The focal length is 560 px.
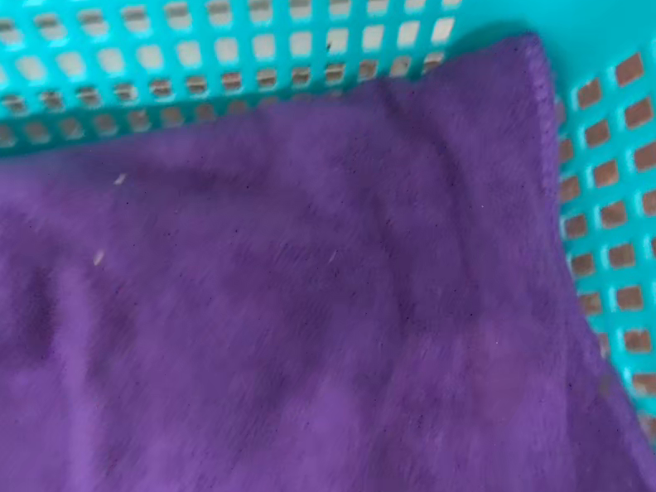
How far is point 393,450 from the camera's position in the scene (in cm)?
13.8

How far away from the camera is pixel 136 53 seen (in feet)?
0.513

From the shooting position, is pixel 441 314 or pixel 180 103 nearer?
pixel 441 314

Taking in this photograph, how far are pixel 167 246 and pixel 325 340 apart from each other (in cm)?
4.7

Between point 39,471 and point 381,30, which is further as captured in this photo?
point 381,30

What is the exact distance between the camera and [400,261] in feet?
0.484

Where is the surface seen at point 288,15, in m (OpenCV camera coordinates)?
(-0.010, -0.058, 0.152)

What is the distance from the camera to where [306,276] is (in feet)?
0.475

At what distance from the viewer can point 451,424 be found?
5.55 inches

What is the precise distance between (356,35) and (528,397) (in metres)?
0.104

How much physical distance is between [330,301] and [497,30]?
0.295 ft

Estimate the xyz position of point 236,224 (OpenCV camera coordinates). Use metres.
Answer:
(-0.024, -0.005, 0.148)

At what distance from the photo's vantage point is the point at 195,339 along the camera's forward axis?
0.461 ft

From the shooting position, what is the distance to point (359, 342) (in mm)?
141

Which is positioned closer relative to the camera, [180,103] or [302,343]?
[302,343]

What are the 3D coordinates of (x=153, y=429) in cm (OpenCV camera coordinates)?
(-4.2, 4.2, 13.6)

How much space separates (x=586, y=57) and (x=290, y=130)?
0.083 m

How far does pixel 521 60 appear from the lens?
155 millimetres

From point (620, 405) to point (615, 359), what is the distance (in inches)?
0.56

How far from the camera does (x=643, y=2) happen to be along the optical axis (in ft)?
0.438

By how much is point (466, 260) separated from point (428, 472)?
5.2 centimetres
